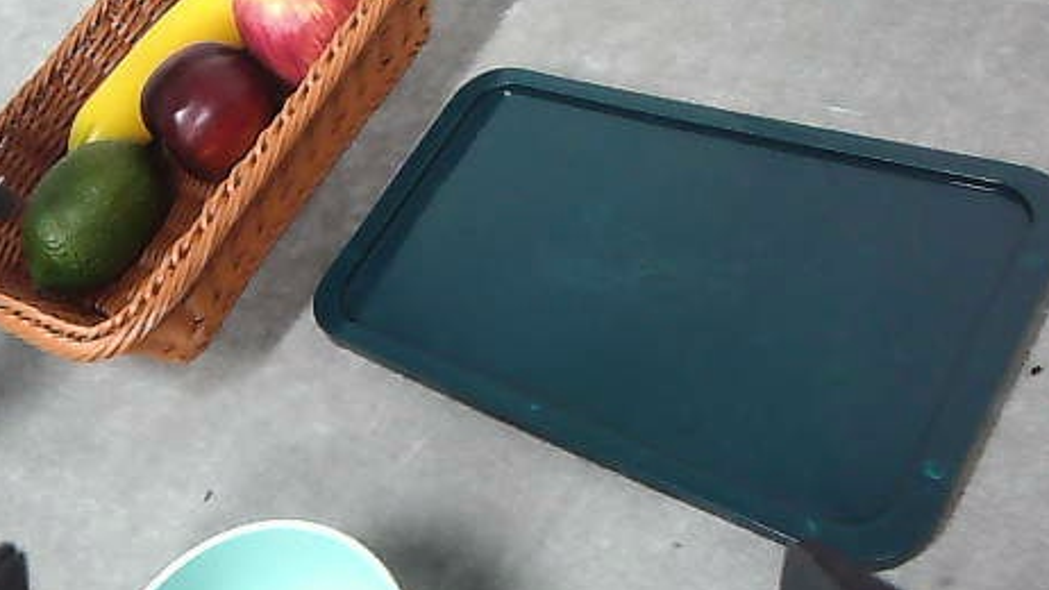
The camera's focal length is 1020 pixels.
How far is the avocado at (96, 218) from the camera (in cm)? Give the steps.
Actual size ≈ 7.1 cm
Endpoints: (96, 144), (96, 287)
Apparent size = 287 - 144 = 143 px
Distance from the camera = focal length · actual size / apparent size = 1020 · 7.1 / 143 = 50.6 cm
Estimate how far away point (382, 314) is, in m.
0.451
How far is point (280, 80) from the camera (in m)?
0.510
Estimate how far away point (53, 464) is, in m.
0.483
